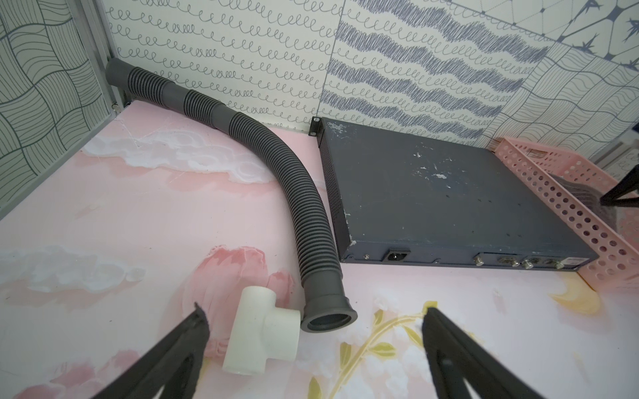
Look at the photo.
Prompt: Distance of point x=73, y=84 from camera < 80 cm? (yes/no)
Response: yes

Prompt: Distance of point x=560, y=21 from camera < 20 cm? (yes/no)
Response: no

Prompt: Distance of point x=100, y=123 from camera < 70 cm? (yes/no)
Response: yes

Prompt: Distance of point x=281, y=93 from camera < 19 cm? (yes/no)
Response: no

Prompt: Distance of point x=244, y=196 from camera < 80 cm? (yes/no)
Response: yes

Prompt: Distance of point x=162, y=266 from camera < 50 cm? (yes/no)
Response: yes

